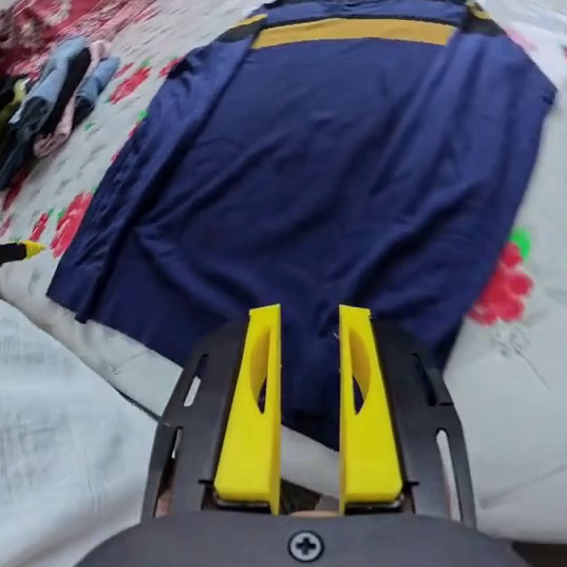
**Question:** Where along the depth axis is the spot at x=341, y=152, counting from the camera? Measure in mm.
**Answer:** 256 millimeters

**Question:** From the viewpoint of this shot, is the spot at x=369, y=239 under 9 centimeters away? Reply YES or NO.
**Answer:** NO

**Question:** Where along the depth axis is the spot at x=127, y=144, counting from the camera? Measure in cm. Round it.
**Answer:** 42 centimeters

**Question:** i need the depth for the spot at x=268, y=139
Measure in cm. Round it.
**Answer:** 30 centimeters

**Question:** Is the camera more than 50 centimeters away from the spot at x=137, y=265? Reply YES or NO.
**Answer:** NO

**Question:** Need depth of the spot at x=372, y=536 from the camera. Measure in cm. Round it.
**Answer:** 4 centimeters

